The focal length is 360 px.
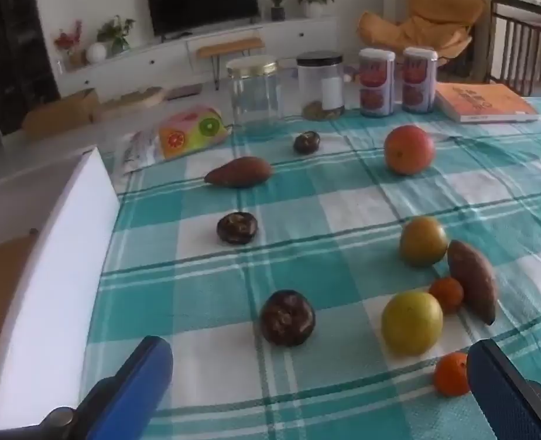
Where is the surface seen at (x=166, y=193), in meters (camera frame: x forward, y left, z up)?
(0.510, 0.151, 0.040)

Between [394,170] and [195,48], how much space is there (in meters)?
2.581

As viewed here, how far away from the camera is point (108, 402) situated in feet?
0.250

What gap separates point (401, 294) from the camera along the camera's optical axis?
26.4cm

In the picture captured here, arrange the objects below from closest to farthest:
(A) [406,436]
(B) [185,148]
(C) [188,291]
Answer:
(A) [406,436], (C) [188,291], (B) [185,148]

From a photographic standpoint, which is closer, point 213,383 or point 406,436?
point 406,436

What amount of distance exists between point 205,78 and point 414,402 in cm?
285.9

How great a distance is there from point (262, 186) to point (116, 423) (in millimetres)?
425

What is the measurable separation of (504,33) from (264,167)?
2416mm

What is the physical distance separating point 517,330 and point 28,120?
318.6 centimetres

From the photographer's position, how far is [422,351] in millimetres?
247

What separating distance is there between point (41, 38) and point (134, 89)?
3.381ft

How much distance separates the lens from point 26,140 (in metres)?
2.598

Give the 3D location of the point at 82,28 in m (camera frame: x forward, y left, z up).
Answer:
(2.454, 1.634, 1.610)

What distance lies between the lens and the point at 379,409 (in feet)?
0.760

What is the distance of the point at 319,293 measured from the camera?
1.086 feet

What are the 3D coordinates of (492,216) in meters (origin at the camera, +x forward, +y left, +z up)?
(0.377, -0.266, 0.007)

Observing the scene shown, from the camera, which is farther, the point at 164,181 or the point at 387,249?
the point at 164,181

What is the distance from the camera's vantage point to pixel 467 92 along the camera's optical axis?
2.071 ft

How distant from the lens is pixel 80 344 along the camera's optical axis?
0.303m

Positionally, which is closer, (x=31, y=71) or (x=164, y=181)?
(x=164, y=181)

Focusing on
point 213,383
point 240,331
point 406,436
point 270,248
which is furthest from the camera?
point 270,248

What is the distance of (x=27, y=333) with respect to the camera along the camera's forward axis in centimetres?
22.4
